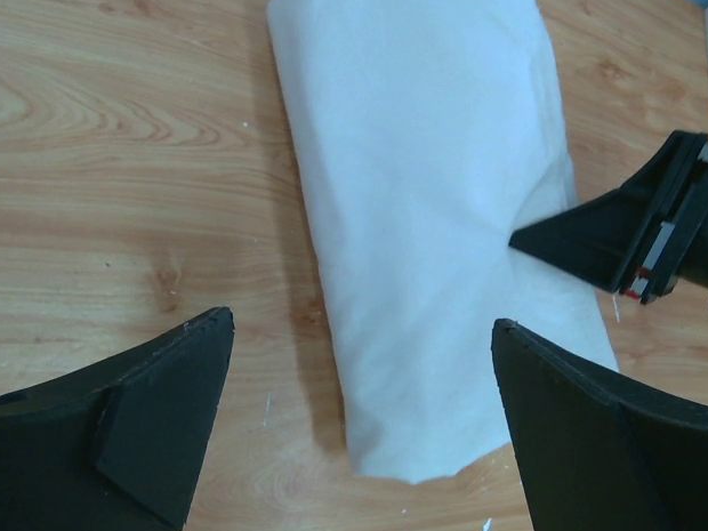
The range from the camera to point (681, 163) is 0.244 meters.
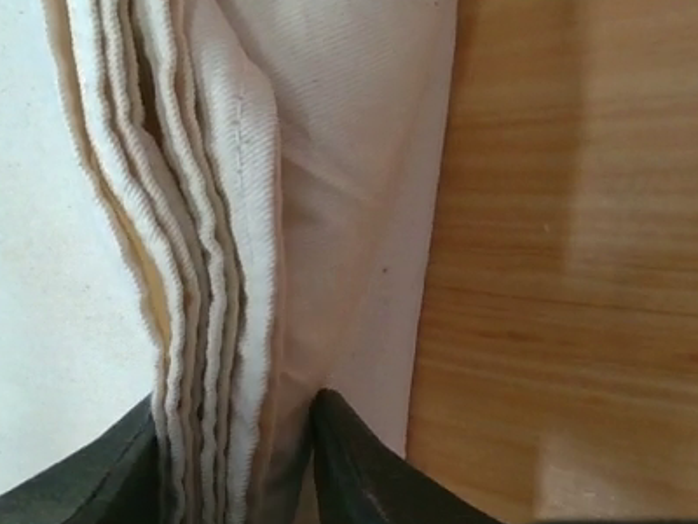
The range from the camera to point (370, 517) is 0.080 meters.
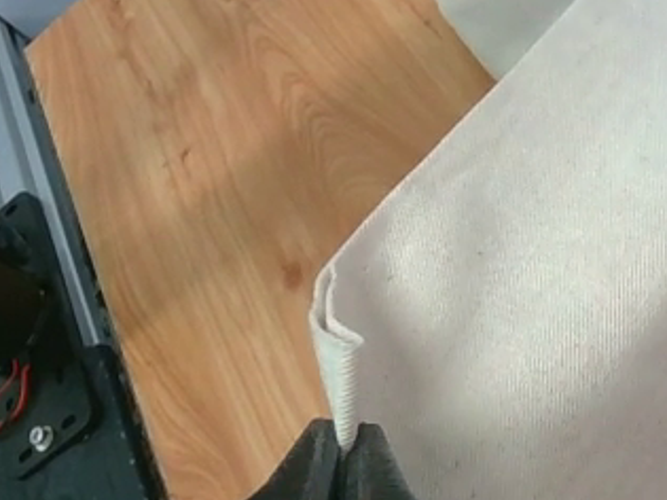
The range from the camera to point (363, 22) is 0.494 meters.
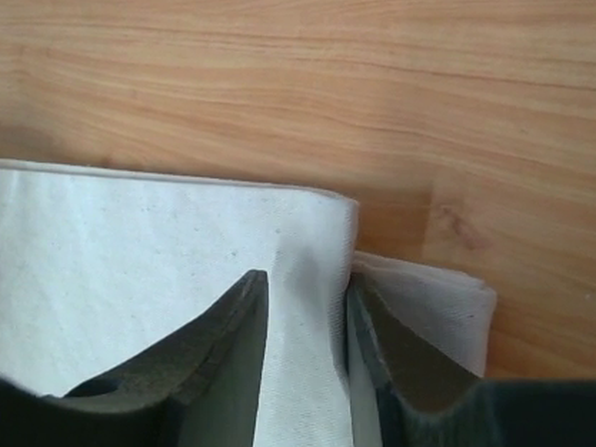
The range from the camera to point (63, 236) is 0.227 meters.
